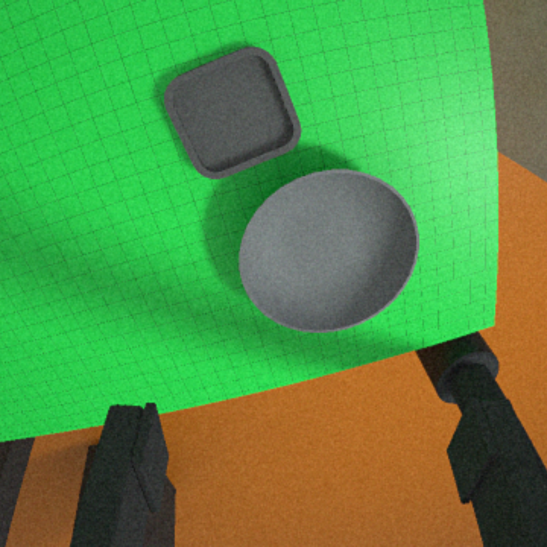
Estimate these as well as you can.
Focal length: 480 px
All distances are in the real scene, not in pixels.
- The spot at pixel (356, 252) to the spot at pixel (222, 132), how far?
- 17.5 cm.
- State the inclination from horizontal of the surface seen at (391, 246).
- 40°.
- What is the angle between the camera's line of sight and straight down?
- 32°.
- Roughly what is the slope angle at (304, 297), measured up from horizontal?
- 35°.
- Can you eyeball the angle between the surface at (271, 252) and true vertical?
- 62°.
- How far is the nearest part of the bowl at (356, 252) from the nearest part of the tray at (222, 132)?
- 2.5 cm.
